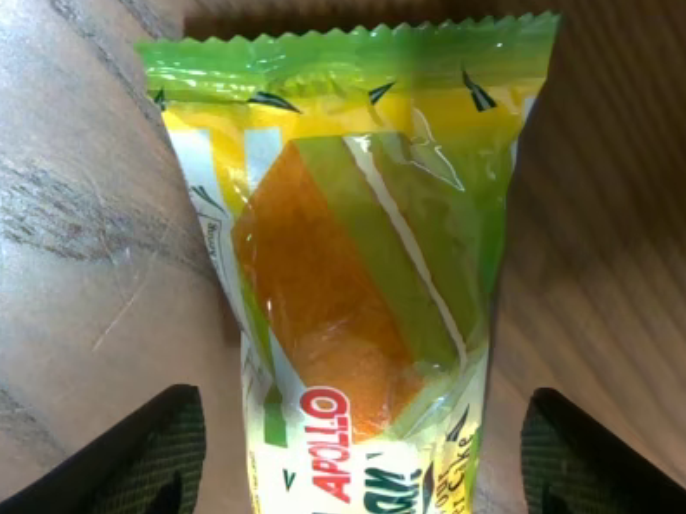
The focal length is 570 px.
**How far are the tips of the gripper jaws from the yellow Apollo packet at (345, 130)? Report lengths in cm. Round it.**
5 centimeters from the fingertips.

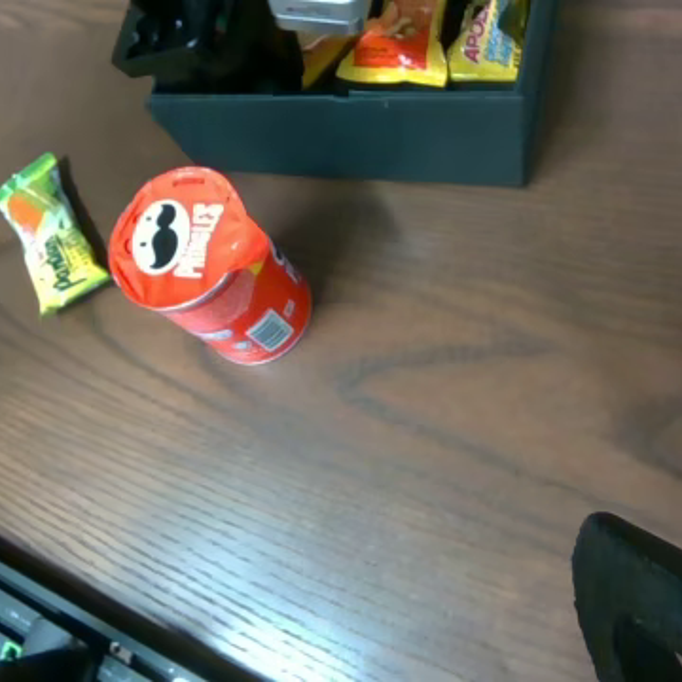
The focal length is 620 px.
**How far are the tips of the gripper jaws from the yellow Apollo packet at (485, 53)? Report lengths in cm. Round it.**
32 centimeters from the fingertips.

